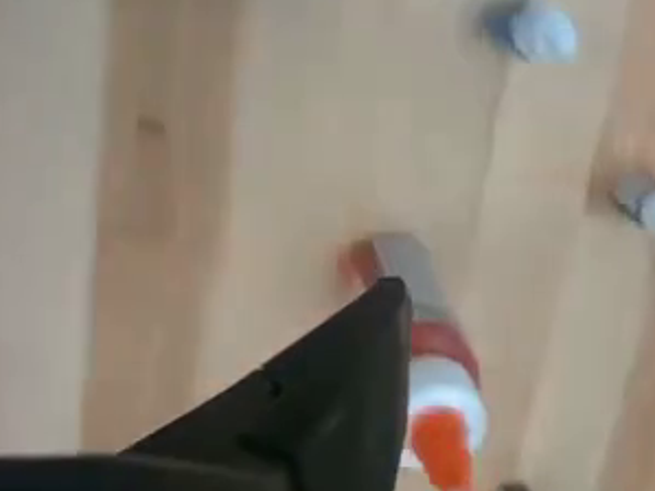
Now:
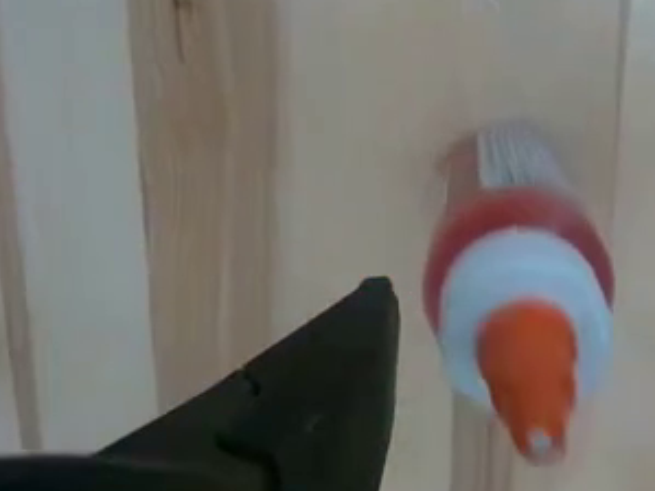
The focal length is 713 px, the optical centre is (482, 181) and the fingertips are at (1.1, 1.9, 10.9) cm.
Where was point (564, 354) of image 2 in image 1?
[463, 441]
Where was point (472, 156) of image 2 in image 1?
[369, 255]
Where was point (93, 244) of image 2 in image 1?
[37, 312]
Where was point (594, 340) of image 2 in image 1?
[475, 421]
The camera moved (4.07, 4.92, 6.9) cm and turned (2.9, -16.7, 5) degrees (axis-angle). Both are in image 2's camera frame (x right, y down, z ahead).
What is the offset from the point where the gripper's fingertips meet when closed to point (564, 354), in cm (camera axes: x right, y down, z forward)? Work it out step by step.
In image 1: (463, 441)
Lens distortion: small
Without the rotation = (463, 441) rotated by (-2.9, 16.7, -5) degrees = (703, 486)
Disparity in x = 703 - 564 = 139 px
Pixels from centre = 703 - 482 = 221 px
Depth = (focal length × move right - pixels from centre × move ahead) / disparity = (713 × 4.07 - 221 × 6.9) / 139 = (2901.91 - 1524.9) / 139 = 1377.01 / 139 = 9.9 cm
Right of the camera = (x - centre x) × depth / focal length = (564 - 482) × 9.9 / 713 = 1.1 cm
Down from the camera = (y - centre y) × depth / focal length = (354 - 181) × 9.9 / 713 = 2.4 cm
From the fingertips = (right, down, depth) - fingertips = (1.1, 2.4, 9.9) - (1.1, 1.9, 10.9) = (0.0, 0.5, -1.0) cm
Between the fingers? yes
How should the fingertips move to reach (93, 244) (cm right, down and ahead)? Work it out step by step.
In image 1: (37, 312)
Lens distortion: small
Without the rotation = (37, 312) rotated by (-2.9, 16.7, -5) degrees = (297, 358)
Disparity in x = 297 - 93 = 204 px
Pixels from centre = 297 - 482 = -185 px
Depth = (focal length × move right - pixels from centre × move ahead) / disparity = (713 × 4.07 - (-185) × 6.9) / 204 = (2901.91 - (-1276.5)) / 204 = 4178.41 / 204 = 20.5 cm
Right of the camera = (x - centre x) × depth / focal length = (93 - 482) × 20.5 / 713 = -11.2 cm
Down from the camera = (y - centre y) × depth / focal length = (244 - 181) × 20.5 / 713 = 1.8 cm
From the fingertips = (right, down, depth) - fingertips = (-11.2, 1.8, 20.5) - (1.1, 1.9, 10.9) = (-12.3, -0.1, 9.6) cm
Between the fingers? no
